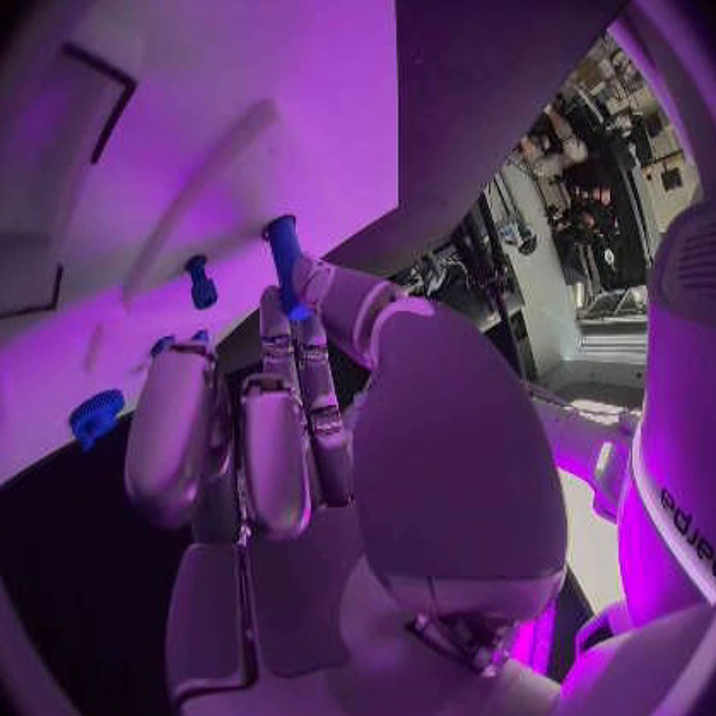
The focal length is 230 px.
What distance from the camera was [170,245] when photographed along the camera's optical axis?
78 mm

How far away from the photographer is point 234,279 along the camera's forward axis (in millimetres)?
147

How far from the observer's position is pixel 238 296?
0.177 metres

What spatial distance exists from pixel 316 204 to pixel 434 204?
0.195 metres

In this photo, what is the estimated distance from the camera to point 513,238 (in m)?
1.201

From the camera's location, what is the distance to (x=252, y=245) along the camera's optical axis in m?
0.125

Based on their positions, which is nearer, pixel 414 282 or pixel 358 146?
pixel 358 146

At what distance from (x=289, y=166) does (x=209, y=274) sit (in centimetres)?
6.9

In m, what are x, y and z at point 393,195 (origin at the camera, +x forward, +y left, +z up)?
(0.186, -0.031, 0.117)

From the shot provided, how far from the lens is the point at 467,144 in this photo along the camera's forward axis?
0.502 ft

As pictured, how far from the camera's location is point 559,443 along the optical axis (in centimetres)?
31.0

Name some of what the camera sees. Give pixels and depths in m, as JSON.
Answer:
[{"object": "blue peg", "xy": [282, 260], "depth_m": 0.115}]

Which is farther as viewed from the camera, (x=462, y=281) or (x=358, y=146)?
(x=462, y=281)

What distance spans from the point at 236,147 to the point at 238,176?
0.012 m

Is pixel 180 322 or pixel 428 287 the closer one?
pixel 180 322

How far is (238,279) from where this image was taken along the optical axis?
0.150m

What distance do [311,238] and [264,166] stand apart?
9.1 cm

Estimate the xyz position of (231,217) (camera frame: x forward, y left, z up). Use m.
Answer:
(0.093, 0.060, 0.054)
